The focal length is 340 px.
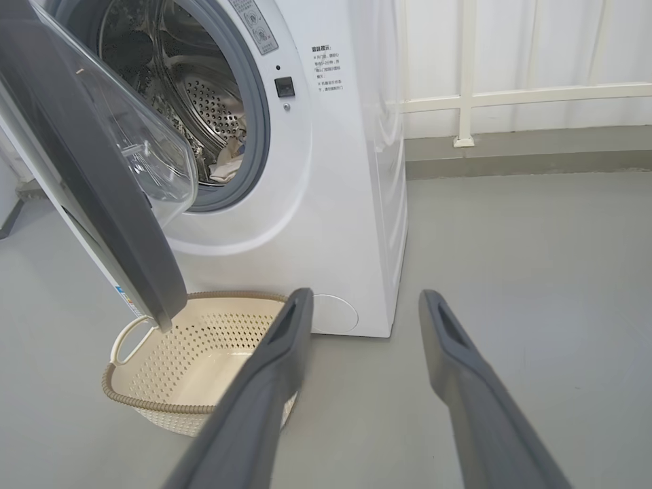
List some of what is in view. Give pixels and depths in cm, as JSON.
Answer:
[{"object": "white railing", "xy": [566, 92], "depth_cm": 97.0}, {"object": "machine", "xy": [328, 203], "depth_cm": 45.9}, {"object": "cream basket", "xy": [193, 359], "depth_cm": 66.3}]

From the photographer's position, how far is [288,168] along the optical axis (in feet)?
1.523

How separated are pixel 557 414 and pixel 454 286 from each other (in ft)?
1.005

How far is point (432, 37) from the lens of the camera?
975 millimetres

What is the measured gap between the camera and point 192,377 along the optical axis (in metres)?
0.647

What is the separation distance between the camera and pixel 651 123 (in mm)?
1011

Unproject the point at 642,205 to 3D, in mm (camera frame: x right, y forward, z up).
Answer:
(862, 812, 107)

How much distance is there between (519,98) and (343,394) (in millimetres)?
1031

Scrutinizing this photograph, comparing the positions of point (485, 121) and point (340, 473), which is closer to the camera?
point (340, 473)

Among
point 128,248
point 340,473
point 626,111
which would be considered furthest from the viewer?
point 626,111

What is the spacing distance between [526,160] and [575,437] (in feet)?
3.002

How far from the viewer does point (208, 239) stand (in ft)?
1.906

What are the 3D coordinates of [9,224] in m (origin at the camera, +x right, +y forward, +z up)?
(-1.330, 1.460, 0.085)

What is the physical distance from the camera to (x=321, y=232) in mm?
491

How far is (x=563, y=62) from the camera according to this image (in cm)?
95.5

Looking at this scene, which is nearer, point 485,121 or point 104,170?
point 104,170

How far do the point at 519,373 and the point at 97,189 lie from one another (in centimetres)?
58.6

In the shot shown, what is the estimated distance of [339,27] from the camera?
1.096 ft
